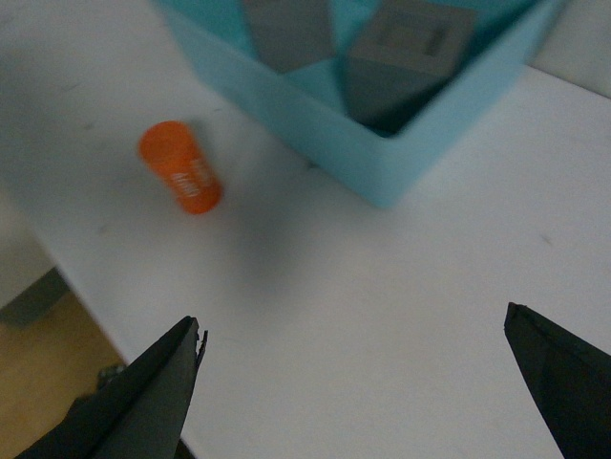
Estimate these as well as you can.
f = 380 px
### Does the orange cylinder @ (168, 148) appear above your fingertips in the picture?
yes

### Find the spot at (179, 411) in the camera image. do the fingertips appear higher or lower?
higher

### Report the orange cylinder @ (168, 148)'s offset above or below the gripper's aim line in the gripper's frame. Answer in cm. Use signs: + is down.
2.3

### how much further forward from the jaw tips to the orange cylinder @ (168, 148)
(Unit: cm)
21.9

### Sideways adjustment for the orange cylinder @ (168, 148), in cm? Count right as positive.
-11.8

